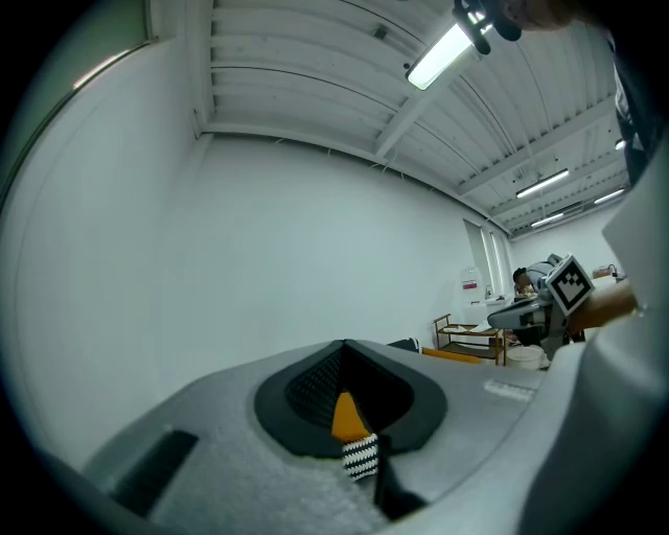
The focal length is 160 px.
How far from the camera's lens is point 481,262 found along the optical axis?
2.598 metres

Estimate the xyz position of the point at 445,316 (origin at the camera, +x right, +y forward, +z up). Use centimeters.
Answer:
(127.9, 161.0, -61.8)

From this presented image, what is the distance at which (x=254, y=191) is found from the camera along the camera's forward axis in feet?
3.970

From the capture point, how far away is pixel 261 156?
1315mm

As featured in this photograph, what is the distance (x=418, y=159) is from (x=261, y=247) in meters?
2.389

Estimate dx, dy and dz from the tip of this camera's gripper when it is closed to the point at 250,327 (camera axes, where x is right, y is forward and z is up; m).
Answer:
(-0.615, 0.858, -0.388)

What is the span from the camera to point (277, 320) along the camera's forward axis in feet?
3.456

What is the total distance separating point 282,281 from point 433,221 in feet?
7.186

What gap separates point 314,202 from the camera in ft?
4.610

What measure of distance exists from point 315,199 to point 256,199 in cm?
52.8

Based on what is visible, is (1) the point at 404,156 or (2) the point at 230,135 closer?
(2) the point at 230,135

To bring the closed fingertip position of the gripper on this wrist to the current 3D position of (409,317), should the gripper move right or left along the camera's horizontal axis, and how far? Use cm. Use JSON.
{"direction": "right", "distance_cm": 72.5}

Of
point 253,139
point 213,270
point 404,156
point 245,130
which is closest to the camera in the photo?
point 213,270

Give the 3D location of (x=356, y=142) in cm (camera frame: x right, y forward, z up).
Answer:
(22.4, 158.7, 143.9)

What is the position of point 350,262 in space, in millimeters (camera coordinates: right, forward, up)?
(114, 1396, 12)

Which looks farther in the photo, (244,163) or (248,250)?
(244,163)

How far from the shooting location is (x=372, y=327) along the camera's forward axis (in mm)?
1318

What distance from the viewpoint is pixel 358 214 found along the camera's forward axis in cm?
156.2

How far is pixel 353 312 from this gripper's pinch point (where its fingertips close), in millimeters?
1237

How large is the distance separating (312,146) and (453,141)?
1.875 meters

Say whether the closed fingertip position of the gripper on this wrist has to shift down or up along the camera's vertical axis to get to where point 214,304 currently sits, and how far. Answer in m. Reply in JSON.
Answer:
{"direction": "down", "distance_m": 0.227}

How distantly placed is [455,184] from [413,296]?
244.6cm

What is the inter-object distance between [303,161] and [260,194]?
25.04 inches

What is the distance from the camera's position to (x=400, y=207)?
186.1cm

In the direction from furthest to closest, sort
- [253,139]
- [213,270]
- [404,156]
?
[404,156], [253,139], [213,270]

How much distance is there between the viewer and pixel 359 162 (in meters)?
1.801

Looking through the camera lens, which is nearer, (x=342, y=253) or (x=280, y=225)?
(x=280, y=225)
